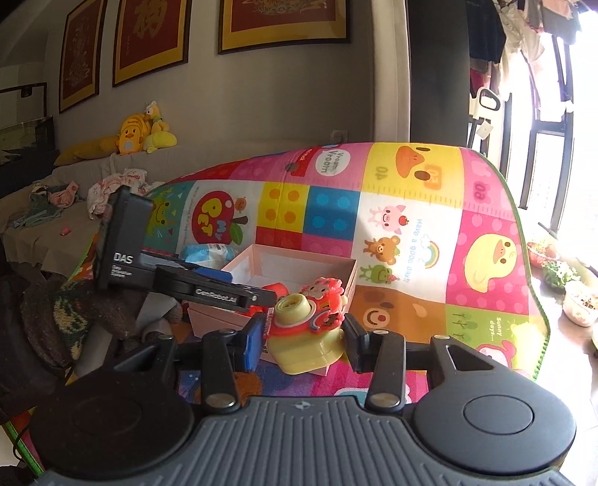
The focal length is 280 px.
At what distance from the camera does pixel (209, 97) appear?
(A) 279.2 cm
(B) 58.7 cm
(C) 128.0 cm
(C)
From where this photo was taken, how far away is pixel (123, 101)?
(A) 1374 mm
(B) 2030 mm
(A)
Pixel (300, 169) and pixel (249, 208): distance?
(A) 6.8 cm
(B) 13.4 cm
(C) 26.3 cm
(B)
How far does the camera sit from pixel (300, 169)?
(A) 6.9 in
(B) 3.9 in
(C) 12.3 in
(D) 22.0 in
(D)
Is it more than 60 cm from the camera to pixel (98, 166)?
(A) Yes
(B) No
(A)
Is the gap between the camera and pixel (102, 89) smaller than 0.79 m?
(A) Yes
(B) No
(B)
